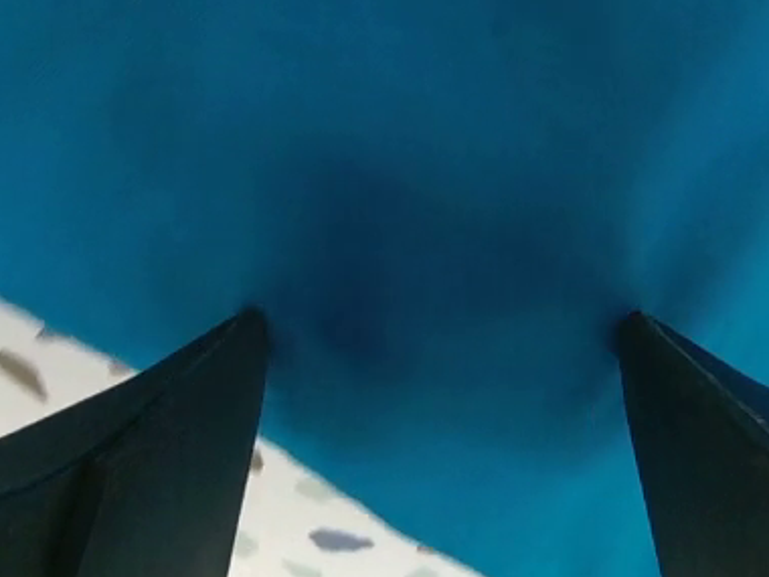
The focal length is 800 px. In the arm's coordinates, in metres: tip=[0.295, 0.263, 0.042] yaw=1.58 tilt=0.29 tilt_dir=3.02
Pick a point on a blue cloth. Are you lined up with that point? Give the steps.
Blue cloth: at (454, 51)
Going straight down, the gripper lands at: (440, 306)
Gap right in the picture ~ 0.002 m
Gap up in the picture ~ 0.050 m
Picture right, in the arm's axes = (cos(yaw), sin(yaw)) = (cos(1.58), sin(1.58)) = (-0.009, 1.000)
Picture up, in the arm's axes = (-sin(yaw), cos(yaw)) = (-1.000, -0.009)
Move = gap right * picture right + gap up * picture up = 0.002 * (-0.009, 1.000) + 0.050 * (-1.000, -0.009) = (-0.050, 0.002) m
New position = tip + move = (0.295, 0.263) + (-0.050, 0.002) = (0.245, 0.265) m
Distance to move = sqrt((-0.050)**2 + 0.002**2) = 0.050 m
Lined up (within 0.02 m)? 0.050 >= 0.02, so no
